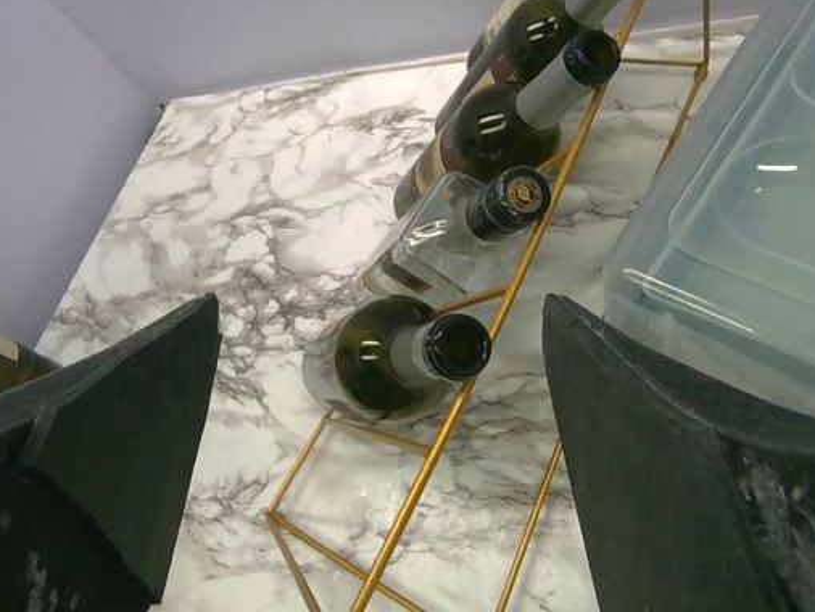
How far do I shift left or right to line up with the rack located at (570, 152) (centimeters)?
Estimate: 9.5 cm to the right.

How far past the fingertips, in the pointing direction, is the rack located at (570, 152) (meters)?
Roughly 0.163 m ahead of the tips.

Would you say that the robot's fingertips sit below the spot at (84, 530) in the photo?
No.

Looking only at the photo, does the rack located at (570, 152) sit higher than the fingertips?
Yes.

